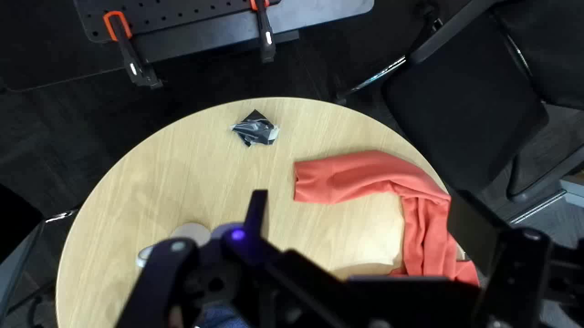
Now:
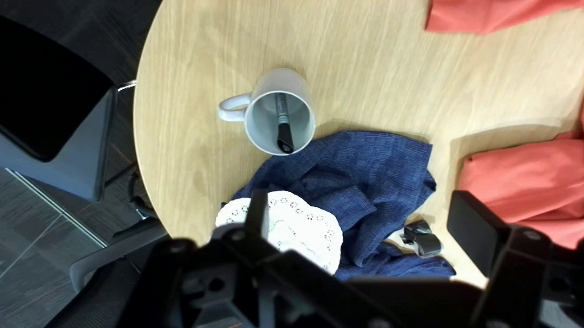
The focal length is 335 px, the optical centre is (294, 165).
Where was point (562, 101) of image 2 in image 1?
[390, 247]
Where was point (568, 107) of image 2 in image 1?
[395, 251]
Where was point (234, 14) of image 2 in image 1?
[159, 185]
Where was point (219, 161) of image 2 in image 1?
hidden
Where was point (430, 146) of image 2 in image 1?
hidden
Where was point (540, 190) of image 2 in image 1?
hidden
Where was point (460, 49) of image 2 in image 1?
[318, 212]
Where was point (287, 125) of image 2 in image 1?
hidden
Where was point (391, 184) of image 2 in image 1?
hidden
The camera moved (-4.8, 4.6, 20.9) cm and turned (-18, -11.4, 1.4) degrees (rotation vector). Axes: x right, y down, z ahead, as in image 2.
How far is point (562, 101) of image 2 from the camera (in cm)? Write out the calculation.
Same point in image 1: (390, 247)
Lens distortion: small
Without the rotation = (390, 247) rotated by (18, 11.4, -1.4) degrees = (465, 139)
Disparity in x = 465 - 562 = -97 px
Pixels from centre = 465 - 294 = 171 px
Depth = (focal length × move right - pixels from centre × move ahead) / disparity = (335 × (-4.8) - 171 × 20.9) / (-97) = (-1608 - 3573.9) / (-97) = -5181.9 / (-97) = 53.4 cm
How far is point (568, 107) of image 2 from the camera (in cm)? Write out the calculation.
Same point in image 1: (395, 251)
Lens distortion: small
Without the rotation = (395, 251) rotated by (18, 11.4, -1.4) degrees = (470, 143)
Disparity in x = 470 - 568 = -98 px
Pixels from centre = 470 - 294 = 176 px
Depth = (focal length × move right - pixels from centre × move ahead) / disparity = (335 × (-4.8) - 176 × 20.9) / (-98) = (-1608 - 3678.4) / (-98) = -5286.4 / (-98) = 53.9 cm
